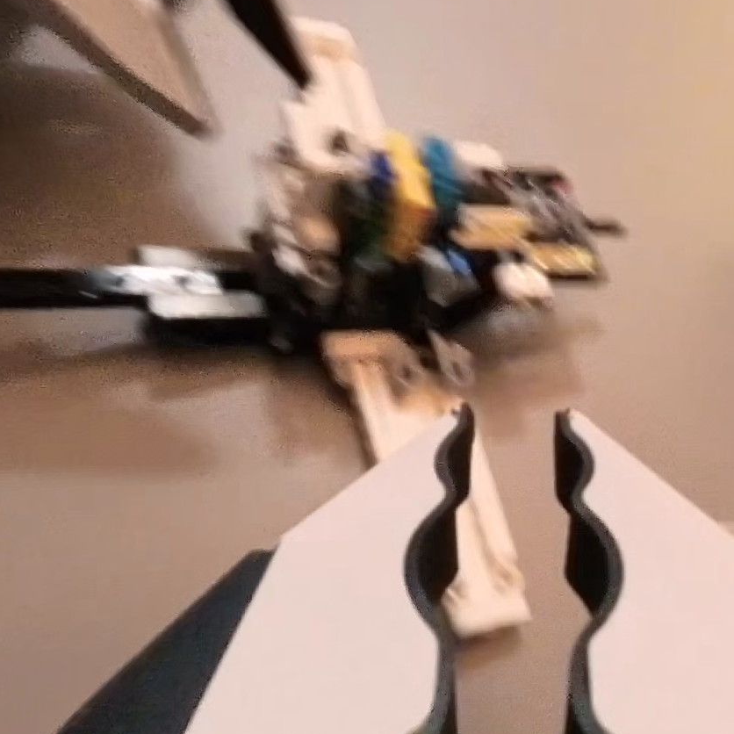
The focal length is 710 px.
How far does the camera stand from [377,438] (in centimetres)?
21.1

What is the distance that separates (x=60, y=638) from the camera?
0.191 metres

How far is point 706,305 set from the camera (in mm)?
265

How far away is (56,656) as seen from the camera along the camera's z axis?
0.620ft

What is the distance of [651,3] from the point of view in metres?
0.352

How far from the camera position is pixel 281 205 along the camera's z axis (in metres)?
0.209

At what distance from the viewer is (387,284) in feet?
0.762
